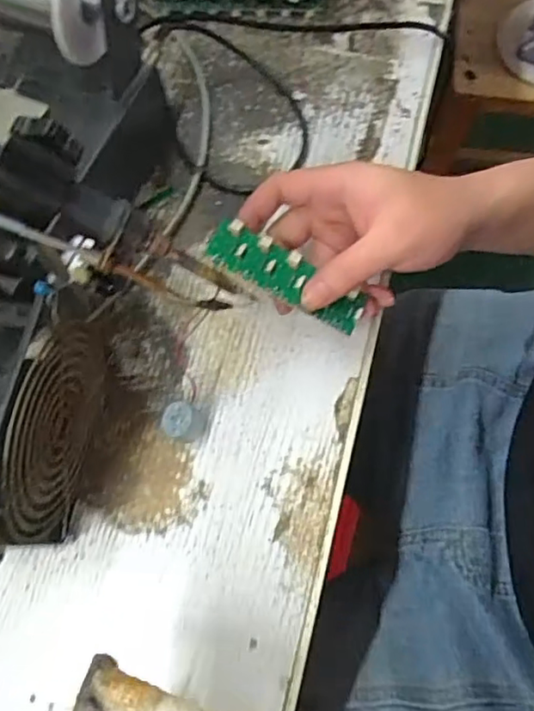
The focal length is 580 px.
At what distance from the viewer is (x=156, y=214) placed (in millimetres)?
413

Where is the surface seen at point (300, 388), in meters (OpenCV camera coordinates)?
(0.021, 0.021, 0.370)

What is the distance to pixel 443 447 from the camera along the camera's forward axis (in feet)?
1.494

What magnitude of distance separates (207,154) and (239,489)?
0.241 meters

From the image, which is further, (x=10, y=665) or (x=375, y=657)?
(x=375, y=657)

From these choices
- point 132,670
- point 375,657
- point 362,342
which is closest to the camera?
point 132,670

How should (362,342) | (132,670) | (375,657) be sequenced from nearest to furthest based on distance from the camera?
(132,670) < (362,342) < (375,657)

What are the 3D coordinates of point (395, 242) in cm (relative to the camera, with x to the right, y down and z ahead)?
(7.0, -6.1, 31.6)

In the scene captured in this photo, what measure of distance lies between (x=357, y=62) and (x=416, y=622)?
42.1 centimetres

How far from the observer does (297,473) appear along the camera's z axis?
353 mm

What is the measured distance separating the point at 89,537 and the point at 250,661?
0.379ft

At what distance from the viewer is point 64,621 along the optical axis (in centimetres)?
33.2

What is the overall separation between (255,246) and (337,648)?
30.7cm

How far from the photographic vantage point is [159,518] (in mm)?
346

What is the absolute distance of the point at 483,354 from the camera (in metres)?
0.473

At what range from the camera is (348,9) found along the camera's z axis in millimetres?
456

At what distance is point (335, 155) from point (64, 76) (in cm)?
19.0

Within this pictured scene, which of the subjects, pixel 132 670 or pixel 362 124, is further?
pixel 362 124

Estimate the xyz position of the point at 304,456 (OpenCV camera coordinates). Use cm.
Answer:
(2.3, 6.1, 35.6)

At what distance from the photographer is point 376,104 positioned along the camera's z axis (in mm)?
431

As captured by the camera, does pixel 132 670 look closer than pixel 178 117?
Yes

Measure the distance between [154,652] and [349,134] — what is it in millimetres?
364

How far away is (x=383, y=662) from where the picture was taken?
16.09 inches
